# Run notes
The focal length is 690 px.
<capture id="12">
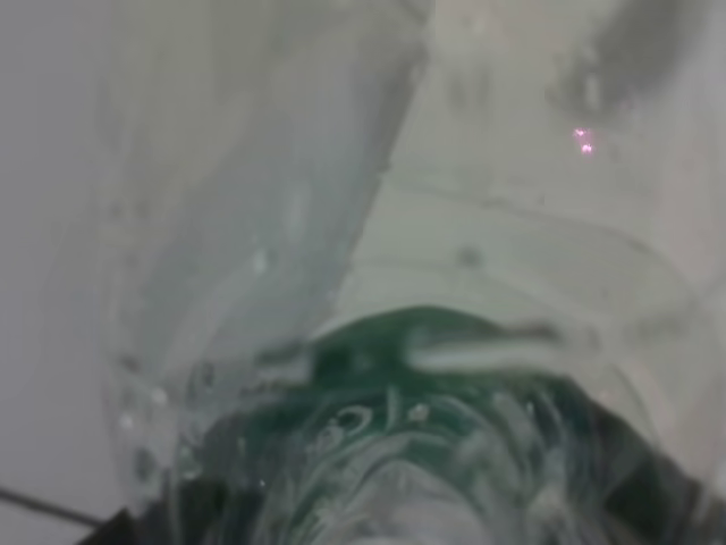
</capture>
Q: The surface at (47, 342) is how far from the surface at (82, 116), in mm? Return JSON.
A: {"result_mm": 126}
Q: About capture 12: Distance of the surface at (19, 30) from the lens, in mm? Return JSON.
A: {"result_mm": 347}
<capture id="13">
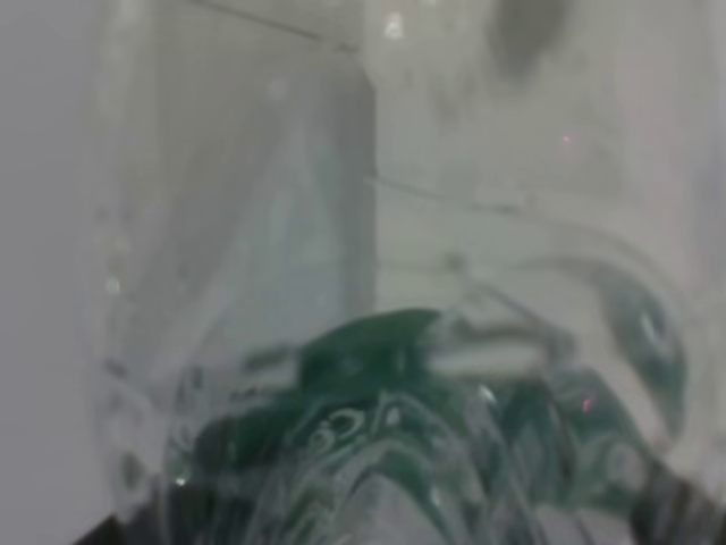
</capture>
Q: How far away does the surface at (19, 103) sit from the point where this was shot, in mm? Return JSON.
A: {"result_mm": 355}
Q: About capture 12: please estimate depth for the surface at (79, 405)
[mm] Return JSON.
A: {"result_mm": 393}
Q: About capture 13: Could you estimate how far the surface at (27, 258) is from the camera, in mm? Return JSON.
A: {"result_mm": 358}
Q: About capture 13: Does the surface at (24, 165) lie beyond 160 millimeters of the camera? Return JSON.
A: {"result": true}
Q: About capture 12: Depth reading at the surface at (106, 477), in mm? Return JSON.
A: {"result_mm": 401}
